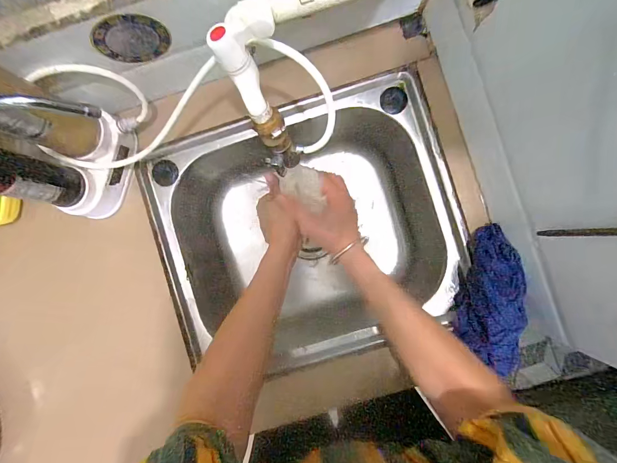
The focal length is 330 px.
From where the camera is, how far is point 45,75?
1.155 feet

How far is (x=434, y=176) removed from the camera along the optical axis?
0.484 m

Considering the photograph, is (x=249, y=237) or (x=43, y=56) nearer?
(x=43, y=56)

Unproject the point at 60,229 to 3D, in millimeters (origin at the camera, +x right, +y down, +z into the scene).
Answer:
(-417, -3, 549)

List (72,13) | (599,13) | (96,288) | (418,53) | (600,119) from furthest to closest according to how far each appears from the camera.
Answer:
1. (96,288)
2. (418,53)
3. (72,13)
4. (600,119)
5. (599,13)

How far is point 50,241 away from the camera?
547 mm

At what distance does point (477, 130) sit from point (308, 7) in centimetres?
27.3

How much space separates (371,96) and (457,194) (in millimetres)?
193

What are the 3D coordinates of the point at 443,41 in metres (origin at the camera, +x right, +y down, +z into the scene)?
(0.185, -0.261, 0.448)

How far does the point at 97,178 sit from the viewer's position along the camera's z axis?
0.440 metres

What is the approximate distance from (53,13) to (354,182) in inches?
19.56

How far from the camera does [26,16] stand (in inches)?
11.90

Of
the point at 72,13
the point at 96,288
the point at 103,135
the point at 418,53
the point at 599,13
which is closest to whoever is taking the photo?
the point at 599,13

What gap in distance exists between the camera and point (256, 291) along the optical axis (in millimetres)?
416

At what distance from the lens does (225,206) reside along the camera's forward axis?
2.126 ft

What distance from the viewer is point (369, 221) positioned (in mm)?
666

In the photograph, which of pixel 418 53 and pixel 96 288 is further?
pixel 96 288

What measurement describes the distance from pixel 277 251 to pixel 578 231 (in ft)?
1.066

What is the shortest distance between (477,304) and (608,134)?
25.5cm

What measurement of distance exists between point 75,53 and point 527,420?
1.800ft

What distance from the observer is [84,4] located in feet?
1.013

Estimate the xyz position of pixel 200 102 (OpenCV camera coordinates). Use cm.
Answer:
(-16.1, -19.4, 49.0)

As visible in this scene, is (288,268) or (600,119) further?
(288,268)
